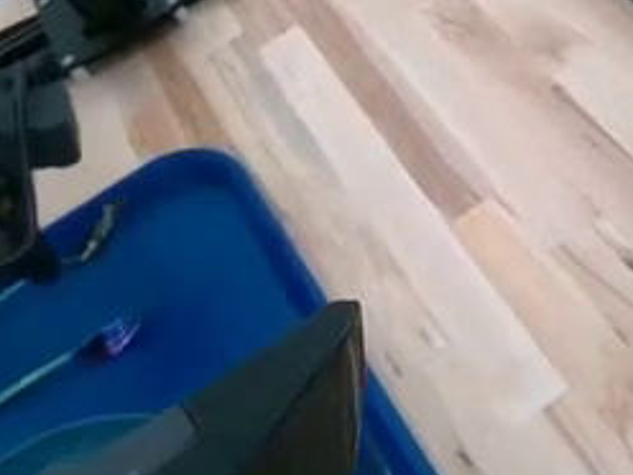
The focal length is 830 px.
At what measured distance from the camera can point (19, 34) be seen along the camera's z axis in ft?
2.861

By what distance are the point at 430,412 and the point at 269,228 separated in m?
0.184

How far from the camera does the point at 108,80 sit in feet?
2.644

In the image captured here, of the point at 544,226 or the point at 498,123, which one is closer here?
the point at 544,226

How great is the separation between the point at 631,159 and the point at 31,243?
0.400m

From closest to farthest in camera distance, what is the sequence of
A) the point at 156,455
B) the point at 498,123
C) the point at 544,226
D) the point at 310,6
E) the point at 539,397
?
the point at 156,455 < the point at 539,397 < the point at 544,226 < the point at 498,123 < the point at 310,6

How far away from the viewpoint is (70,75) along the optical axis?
0.829 meters

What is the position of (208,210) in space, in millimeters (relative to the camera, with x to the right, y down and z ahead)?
(-80, -21, 668)

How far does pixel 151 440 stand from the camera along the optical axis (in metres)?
0.074

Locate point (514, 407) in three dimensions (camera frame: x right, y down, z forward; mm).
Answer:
(120, 102, 492)

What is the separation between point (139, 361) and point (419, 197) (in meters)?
0.227

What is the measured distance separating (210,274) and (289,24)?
26.2cm

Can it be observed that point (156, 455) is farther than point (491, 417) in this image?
No

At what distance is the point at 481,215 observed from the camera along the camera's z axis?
574 mm

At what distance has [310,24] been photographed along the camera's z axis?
2.474ft

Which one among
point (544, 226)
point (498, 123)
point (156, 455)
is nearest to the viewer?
point (156, 455)

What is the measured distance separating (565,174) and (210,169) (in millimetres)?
276

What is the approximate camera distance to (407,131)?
64.1cm

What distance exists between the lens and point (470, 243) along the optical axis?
1.850ft

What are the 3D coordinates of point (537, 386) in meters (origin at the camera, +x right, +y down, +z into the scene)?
(0.134, 0.091, 0.493)

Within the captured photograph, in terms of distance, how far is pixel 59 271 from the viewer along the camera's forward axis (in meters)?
0.684

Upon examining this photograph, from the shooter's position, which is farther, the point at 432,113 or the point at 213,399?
the point at 432,113

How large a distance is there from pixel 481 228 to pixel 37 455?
0.334 meters
